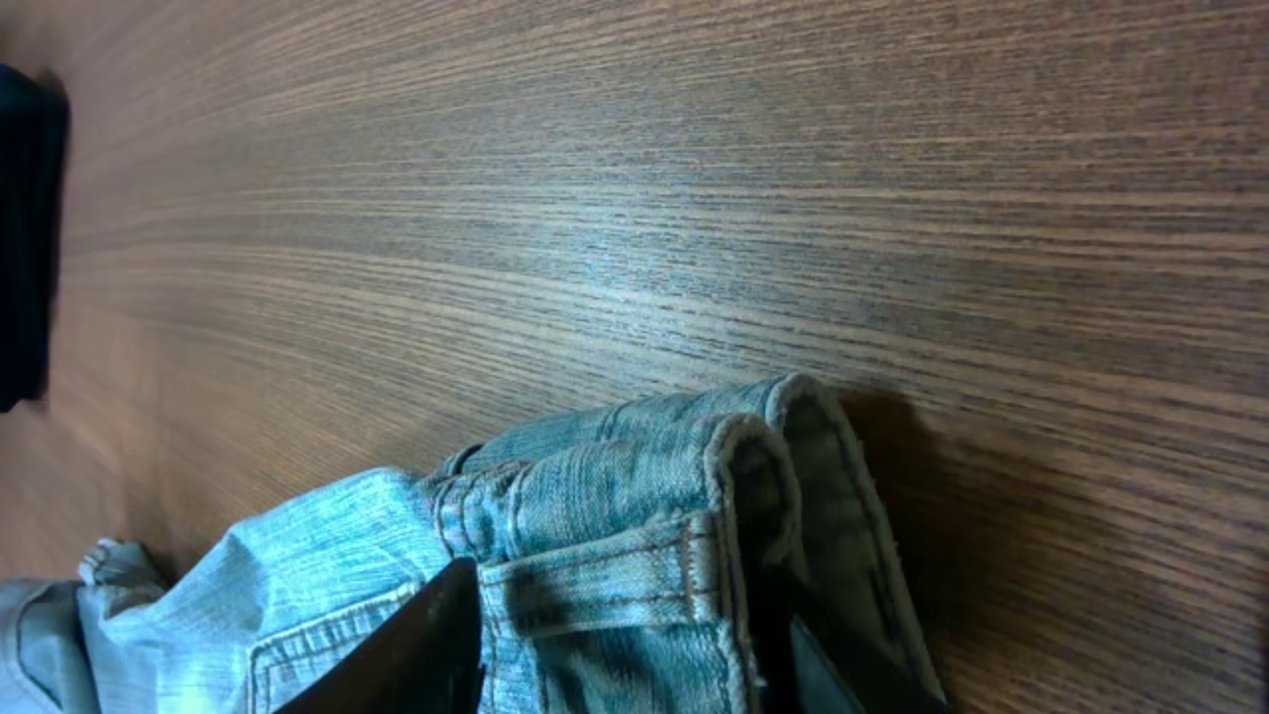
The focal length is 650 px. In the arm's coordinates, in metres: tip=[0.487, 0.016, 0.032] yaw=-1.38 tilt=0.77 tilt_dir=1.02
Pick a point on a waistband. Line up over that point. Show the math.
Waistband: pixel (655, 494)
Spot straight below the gripper: (626, 591)
Gap right in the image ≈ 0.009 m
Gap up in the image ≈ 0.017 m
Image right, in the arm's axes = (cos(yaw), sin(yaw)) = (cos(-1.38), sin(-1.38)) = (0.190, -0.982)
Image up, in the arm's axes = (-sin(yaw), cos(yaw)) = (0.982, 0.190)
Move = gap right × image right + gap up × image up = 0.009 × (0.190, -0.982) + 0.017 × (0.982, 0.190) = (0.018, -0.006) m
Goal = tip + move = (0.487, 0.016) + (0.018, -0.006) = (0.505, 0.010) m
Distance to move = √(0.018² + (-0.006)²) = 0.019 m
Lined up already (within 0.02 m)? 0.019 < 0.02, so yes
